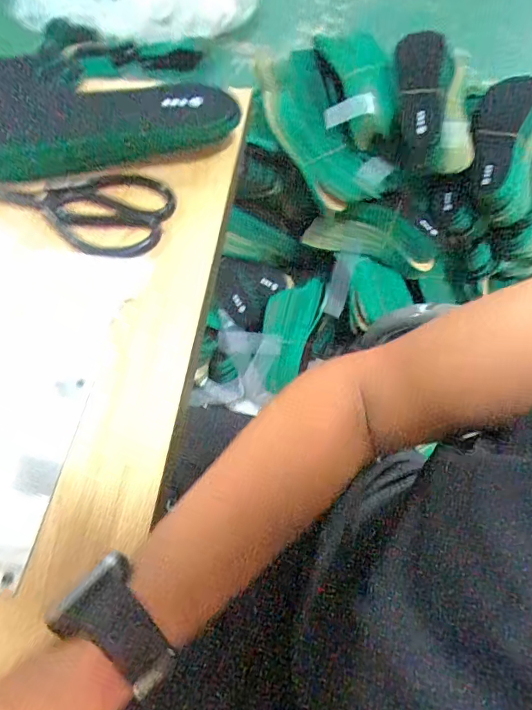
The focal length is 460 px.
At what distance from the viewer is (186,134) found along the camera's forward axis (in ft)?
1.48

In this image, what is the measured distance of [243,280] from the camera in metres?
0.95

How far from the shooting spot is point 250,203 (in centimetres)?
88.1

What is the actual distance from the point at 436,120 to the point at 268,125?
280 millimetres

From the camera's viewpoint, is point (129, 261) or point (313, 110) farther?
point (313, 110)

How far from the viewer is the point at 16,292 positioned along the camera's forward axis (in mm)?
395

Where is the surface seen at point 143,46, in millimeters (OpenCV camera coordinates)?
(-417, -1055, 1575)

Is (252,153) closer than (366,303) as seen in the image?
Yes

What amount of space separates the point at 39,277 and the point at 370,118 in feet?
1.99

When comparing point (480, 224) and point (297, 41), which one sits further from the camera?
point (297, 41)

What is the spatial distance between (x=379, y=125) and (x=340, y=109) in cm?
7.1

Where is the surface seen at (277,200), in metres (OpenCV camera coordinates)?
(0.021, -0.293, 0.877)

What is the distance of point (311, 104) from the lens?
0.81 metres

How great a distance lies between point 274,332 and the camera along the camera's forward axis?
3.144 ft

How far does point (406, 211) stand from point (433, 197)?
0.05m

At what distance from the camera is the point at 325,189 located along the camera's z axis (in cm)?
84.1

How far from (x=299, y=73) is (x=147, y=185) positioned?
570mm

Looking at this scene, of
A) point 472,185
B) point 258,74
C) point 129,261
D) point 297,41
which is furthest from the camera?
point 297,41

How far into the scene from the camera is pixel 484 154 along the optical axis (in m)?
0.82

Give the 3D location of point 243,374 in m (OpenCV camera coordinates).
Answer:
(-0.048, 0.040, 0.964)

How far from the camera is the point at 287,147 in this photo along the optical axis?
824mm

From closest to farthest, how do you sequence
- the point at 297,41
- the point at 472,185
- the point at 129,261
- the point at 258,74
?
the point at 129,261
the point at 472,185
the point at 258,74
the point at 297,41

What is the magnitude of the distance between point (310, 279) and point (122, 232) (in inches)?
22.61
